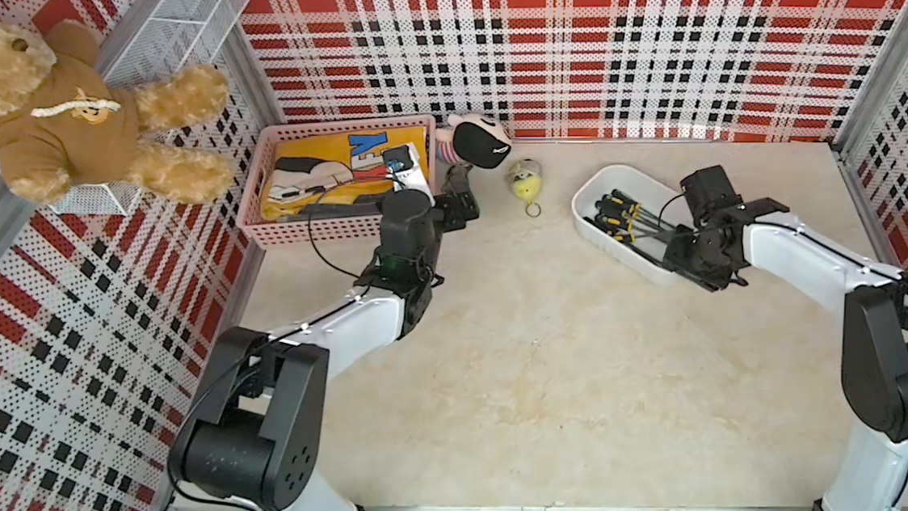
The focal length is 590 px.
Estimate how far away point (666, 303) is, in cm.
100.7
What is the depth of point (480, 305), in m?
1.005
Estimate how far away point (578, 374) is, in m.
0.918
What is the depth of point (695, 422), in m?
0.880
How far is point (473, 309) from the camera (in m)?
0.996
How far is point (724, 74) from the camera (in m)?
1.174
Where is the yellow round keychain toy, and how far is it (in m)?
(524, 179), 1.117 m
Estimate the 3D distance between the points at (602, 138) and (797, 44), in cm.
42.5
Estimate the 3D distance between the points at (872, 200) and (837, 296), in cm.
75.3
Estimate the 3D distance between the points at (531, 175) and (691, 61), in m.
0.383
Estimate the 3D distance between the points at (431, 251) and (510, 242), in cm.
33.3
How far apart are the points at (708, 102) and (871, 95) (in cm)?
30.6
